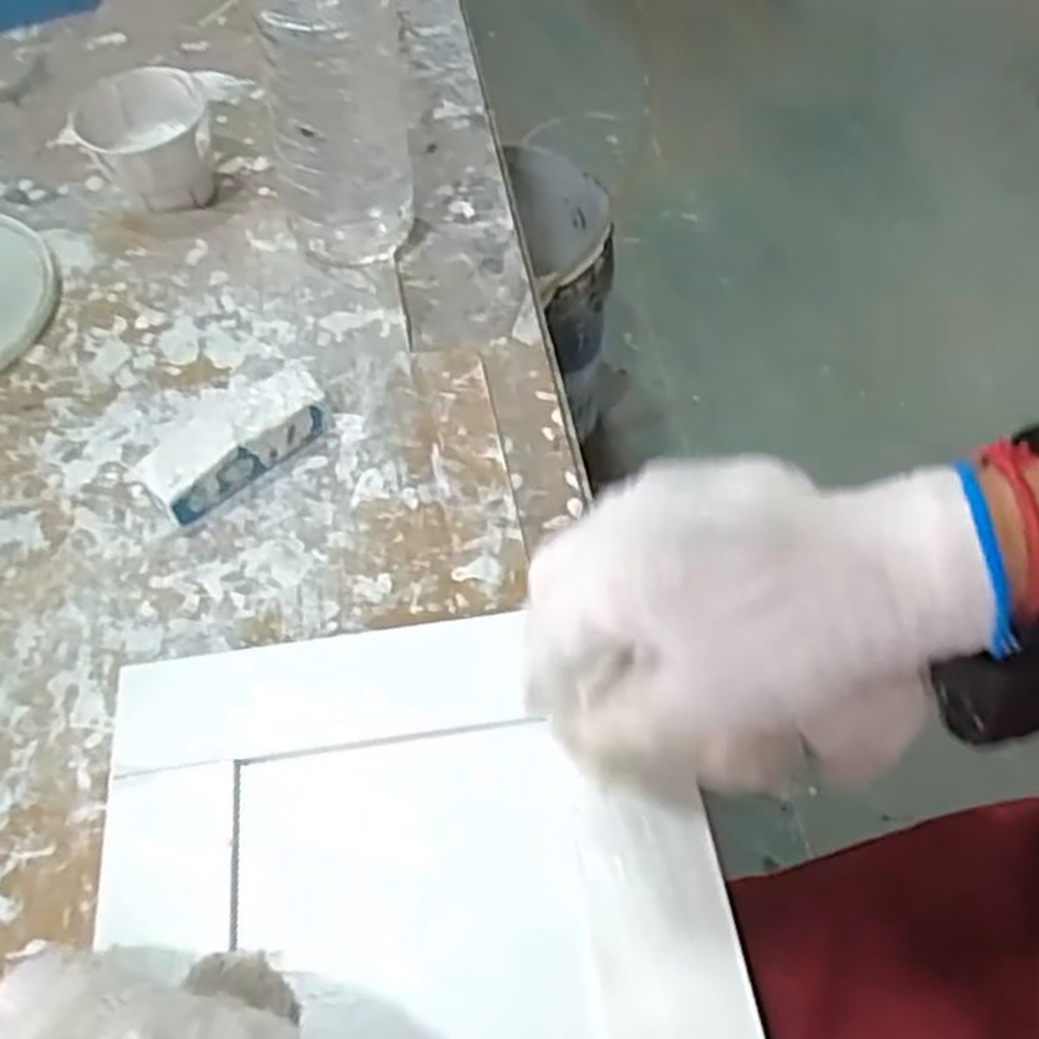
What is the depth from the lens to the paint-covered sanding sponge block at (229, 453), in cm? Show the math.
Edges: (150, 493), (316, 379)
Actual size across the view ≈ 7.8 cm
Apparent size = √((316 − 150)² + (493 − 379)²) = 201 px
Focal length ≈ 1000 px
Depth = focal length × actual size / apparent size = 1000 × 7.8 / 201 = 38.8 cm
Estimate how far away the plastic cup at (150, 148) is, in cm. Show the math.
Edges: (152, 65), (152, 211)
Actual size across the view ≈ 7.1 cm
Apparent size = 211 − 65 = 146 px
Depth = focal length × actual size / apparent size = 1000 × 7.1 / 146 = 48.6 cm
